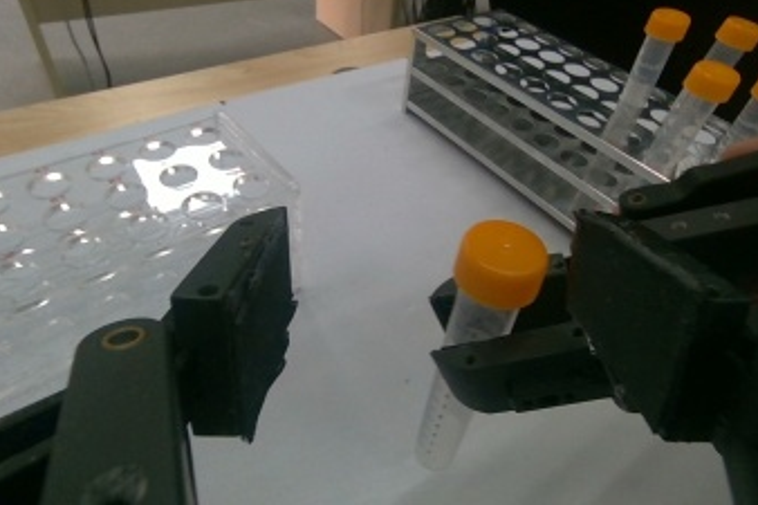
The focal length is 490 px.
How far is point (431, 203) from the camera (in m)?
0.340
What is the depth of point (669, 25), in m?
0.274
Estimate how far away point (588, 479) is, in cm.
21.4
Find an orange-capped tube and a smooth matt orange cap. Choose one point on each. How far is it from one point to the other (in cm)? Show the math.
Orange-capped tube: pixel (501, 263), depth: about 11.2 cm
Smooth matt orange cap: pixel (712, 79), depth: about 22.8 cm
Difference across the image: about 15.2 cm
Depth difference = 22.8 - 11.2 = 11.6 cm
Total distance = sqrt(difference across the image^2 + depth difference^2) = sqrt(15.2^2 + 11.6^2) = 19.1 cm
